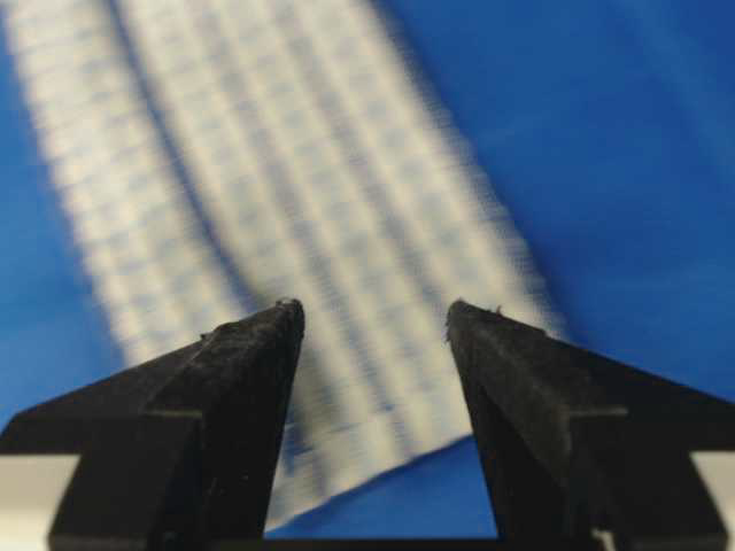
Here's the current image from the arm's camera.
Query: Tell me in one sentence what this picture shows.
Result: Two dark gripper fingers are held open above a blurry, pale checked cloth lying on a blue surface.
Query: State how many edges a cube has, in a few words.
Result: Twelve edges
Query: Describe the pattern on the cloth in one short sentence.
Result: It has a checked pattern of pale cream and soft blue-grey, with darker stripes running along it.
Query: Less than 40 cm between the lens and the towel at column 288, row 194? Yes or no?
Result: yes
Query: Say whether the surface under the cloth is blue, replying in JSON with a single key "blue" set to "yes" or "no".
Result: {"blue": "yes"}
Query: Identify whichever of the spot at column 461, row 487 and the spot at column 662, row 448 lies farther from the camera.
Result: the spot at column 461, row 487
